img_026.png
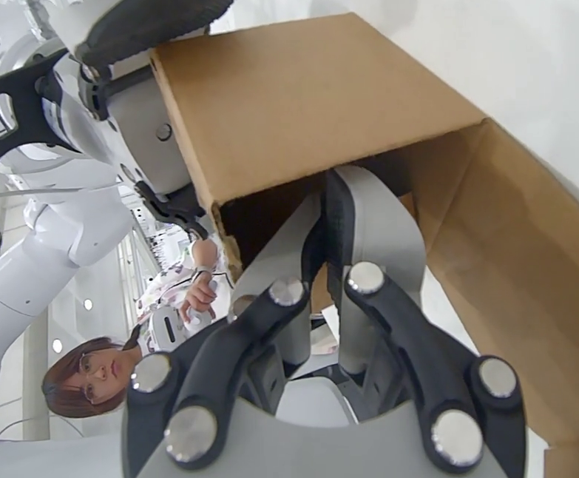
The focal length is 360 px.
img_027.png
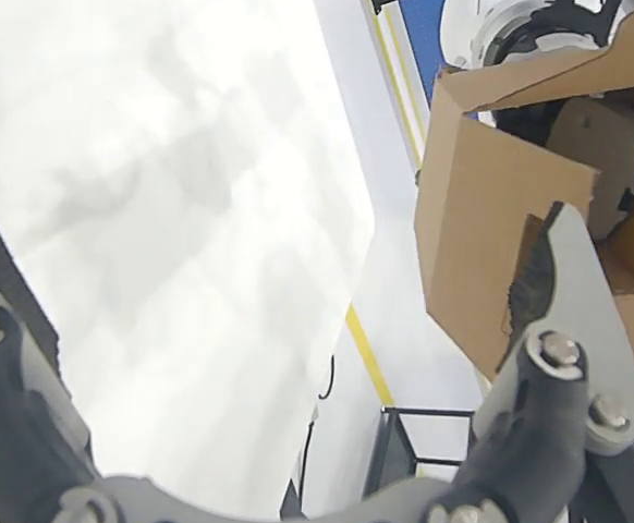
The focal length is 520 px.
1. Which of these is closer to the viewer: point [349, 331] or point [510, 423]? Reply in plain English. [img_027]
That's point [510, 423].
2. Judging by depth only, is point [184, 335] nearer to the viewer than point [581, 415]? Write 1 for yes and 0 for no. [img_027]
0
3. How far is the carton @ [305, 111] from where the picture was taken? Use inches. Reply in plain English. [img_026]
The camera is 3.8 inches from the carton @ [305, 111].
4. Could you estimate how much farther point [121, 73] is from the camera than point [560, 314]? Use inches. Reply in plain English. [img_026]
About 2.2 inches.
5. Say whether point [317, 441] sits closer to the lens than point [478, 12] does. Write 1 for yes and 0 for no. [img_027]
0
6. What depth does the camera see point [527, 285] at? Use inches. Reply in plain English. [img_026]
The camera is 3.9 inches from point [527, 285].
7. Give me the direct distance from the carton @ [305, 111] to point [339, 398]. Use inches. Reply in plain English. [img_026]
~21.5 inches
